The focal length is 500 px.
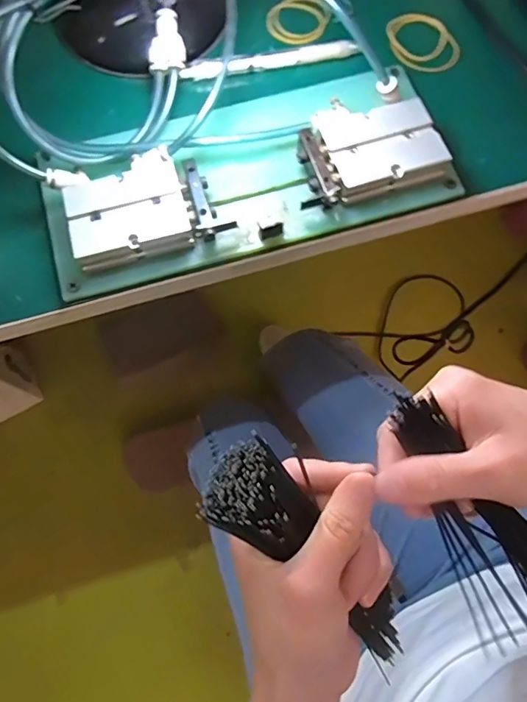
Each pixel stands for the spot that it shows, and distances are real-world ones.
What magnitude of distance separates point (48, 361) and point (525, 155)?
0.96 meters

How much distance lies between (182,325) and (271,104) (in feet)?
2.38

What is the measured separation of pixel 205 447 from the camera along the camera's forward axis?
552 mm

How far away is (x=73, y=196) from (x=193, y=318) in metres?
0.75

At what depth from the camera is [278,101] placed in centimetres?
37.5

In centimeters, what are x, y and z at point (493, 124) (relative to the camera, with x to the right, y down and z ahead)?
(17.1, -16.8, 37.1)

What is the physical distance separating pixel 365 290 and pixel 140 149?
0.84m

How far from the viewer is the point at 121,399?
1.08m

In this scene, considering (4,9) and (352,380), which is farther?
(352,380)

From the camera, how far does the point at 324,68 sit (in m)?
0.39

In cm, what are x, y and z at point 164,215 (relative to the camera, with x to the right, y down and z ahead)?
(-6.3, -8.6, 31.8)

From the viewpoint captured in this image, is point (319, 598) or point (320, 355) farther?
point (320, 355)

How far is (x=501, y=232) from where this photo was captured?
3.390 ft

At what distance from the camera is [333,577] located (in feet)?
0.68

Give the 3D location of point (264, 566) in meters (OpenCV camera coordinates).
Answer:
(0.000, 0.094, 0.218)

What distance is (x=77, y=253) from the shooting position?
12.12 inches

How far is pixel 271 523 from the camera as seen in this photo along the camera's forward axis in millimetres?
210

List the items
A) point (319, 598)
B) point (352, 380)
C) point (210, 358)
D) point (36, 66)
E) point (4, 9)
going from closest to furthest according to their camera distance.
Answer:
point (319, 598) → point (4, 9) → point (36, 66) → point (352, 380) → point (210, 358)

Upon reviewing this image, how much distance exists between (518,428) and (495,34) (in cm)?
34.9

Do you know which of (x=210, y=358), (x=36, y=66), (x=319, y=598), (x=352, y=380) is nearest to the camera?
(x=319, y=598)

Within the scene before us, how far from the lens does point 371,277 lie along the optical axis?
1.11m

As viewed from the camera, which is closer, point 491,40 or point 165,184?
point 165,184

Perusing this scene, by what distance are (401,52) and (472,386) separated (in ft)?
1.01
